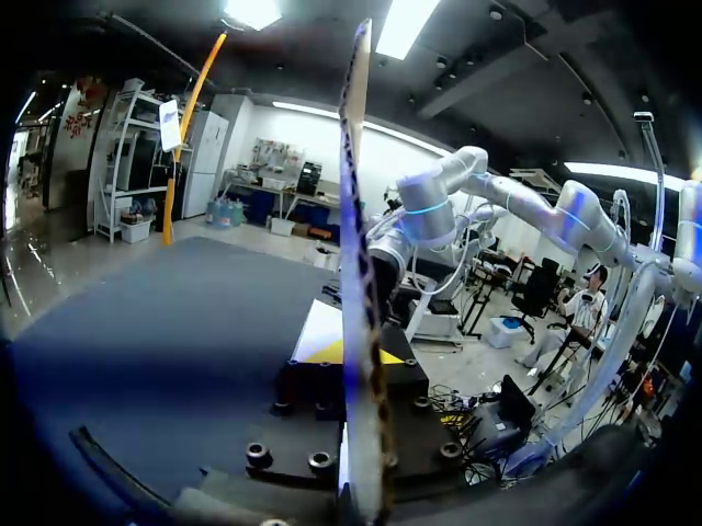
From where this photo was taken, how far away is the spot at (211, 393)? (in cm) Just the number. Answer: 20.4
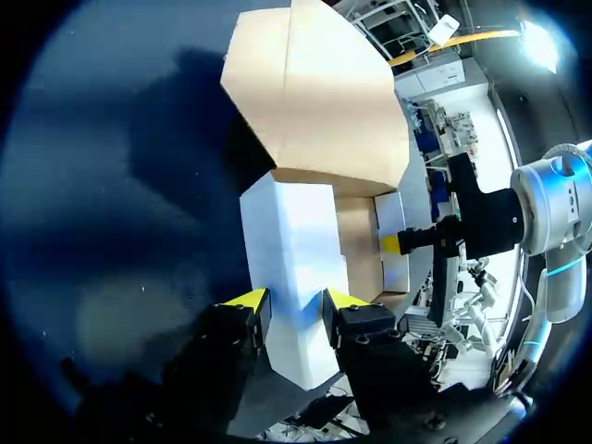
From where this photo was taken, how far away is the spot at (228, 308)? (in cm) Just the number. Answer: 7.9
